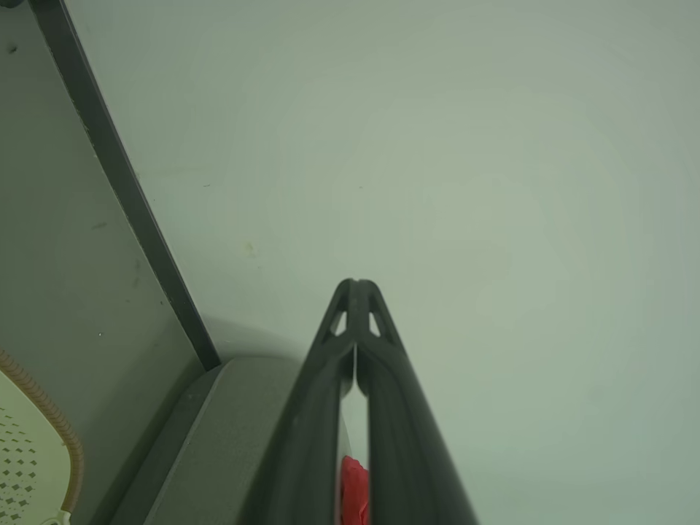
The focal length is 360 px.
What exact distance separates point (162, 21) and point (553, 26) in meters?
0.52

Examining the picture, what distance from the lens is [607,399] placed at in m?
0.76

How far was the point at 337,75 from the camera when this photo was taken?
1.647ft

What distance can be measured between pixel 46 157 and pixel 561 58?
28.89 inches

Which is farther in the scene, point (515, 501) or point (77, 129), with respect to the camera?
point (515, 501)

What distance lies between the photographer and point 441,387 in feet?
2.66

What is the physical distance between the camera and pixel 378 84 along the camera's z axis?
50.3 centimetres

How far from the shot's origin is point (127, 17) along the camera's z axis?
0.49 meters

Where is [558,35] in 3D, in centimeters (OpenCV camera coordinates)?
(26.8, -29.3, 44.8)

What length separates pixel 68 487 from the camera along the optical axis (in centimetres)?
35.5

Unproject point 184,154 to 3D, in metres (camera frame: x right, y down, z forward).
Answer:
(-0.273, -0.179, 0.587)

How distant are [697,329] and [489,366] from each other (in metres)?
0.39

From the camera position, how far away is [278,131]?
21.69 inches

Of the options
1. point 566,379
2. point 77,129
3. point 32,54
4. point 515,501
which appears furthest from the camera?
point 515,501

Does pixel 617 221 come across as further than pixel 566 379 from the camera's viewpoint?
No

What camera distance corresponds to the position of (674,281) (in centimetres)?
59.5

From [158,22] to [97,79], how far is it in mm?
141

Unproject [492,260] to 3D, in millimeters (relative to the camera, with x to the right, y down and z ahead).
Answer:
(256, -3, 627)

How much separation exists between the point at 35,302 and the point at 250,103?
41.7 centimetres

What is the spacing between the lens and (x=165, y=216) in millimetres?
654

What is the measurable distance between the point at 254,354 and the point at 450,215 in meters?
0.54

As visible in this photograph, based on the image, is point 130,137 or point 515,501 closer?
point 130,137

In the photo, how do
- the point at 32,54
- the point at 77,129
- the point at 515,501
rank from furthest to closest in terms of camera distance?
1. the point at 515,501
2. the point at 77,129
3. the point at 32,54
